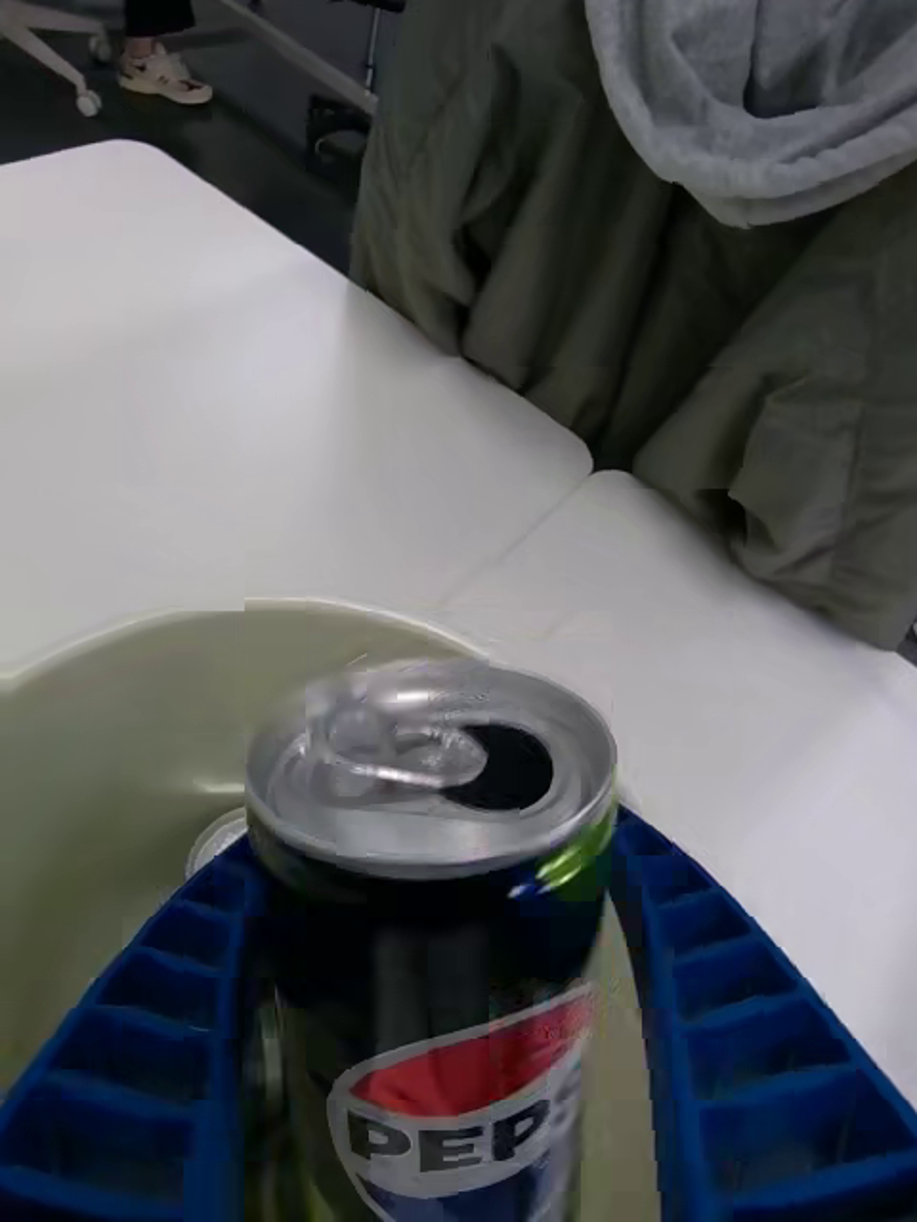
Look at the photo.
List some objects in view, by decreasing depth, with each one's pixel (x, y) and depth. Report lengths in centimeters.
1. beige shoe: [163, 73]; 224.1 cm
2. dark green jacket: [763, 380]; 46.4 cm
3. beige plastic bowl: [119, 749]; 22.6 cm

